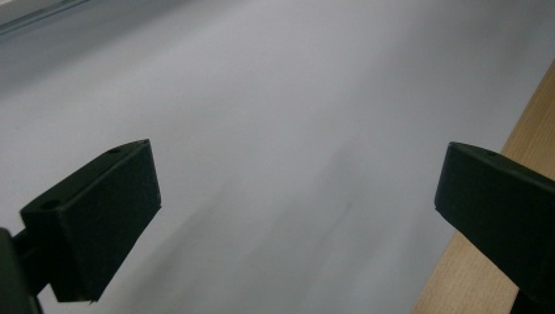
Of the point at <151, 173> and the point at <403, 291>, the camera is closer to the point at <151, 173>.
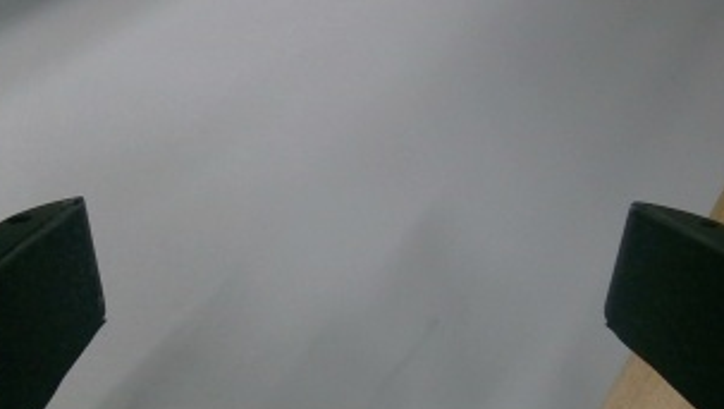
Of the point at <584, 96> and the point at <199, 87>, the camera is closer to the point at <199, 87>.
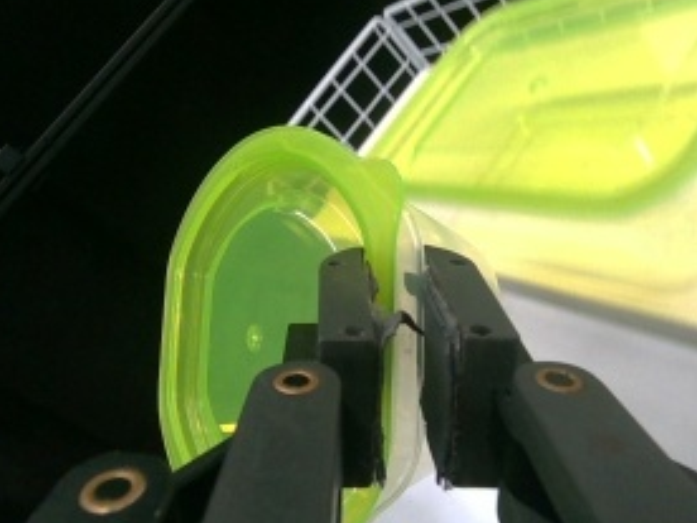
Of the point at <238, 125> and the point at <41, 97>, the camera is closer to the point at <41, 97>.
